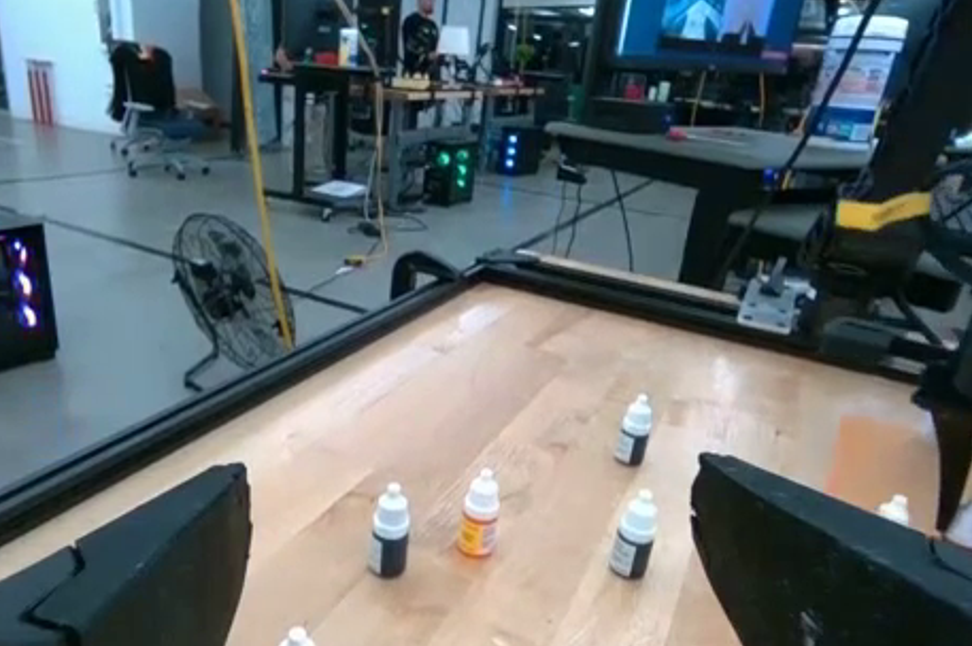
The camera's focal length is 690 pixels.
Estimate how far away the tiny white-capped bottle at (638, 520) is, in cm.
37.2
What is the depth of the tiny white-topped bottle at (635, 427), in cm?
47.0
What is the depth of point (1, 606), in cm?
6.2
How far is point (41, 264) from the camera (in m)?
2.15
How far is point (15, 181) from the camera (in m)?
3.99
